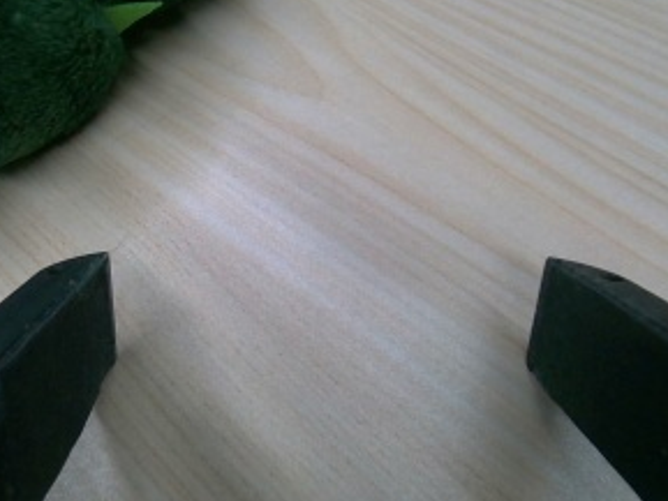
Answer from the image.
Operator: Which one is farther, camera-wise: the spot at pixel (463, 453) or the spot at pixel (585, 197)? Reply in plain English.
Robot: Comparing how far the spot at pixel (463, 453) and the spot at pixel (585, 197) are from the camera, the farther is the spot at pixel (585, 197).
Operator: what's the real distance the spot at pixel (49, 197) to the spot at pixel (463, 453)
Report lengths in meters. Reply in plain English.
Robot: distance from the spot at pixel (49, 197) to the spot at pixel (463, 453) is roughly 0.105 m
Operator: I need the actual distance from the spot at pixel (260, 298) to the spot at pixel (283, 169), not the on-screen one. Report lengths in meters. Reply in plain English.
Robot: The distance from the spot at pixel (260, 298) to the spot at pixel (283, 169) is 0.034 m.
Operator: What's nearer the camera in this picture, the spot at pixel (558, 123) or the spot at pixel (260, 298)? Reply in plain English.
Robot: Of the two, the spot at pixel (558, 123) and the spot at pixel (260, 298), the one nearest the camera is the spot at pixel (260, 298).
Operator: Less than 0.05 m between the lens and the spot at pixel (283, 169)? Return a boolean.
Robot: false
Operator: Is it the spot at pixel (49, 197) or the spot at pixel (165, 460) that's closer to the camera? Reply in plain English.
Robot: When the spot at pixel (49, 197) and the spot at pixel (165, 460) are compared by distance to the camera, the closer is the spot at pixel (165, 460).
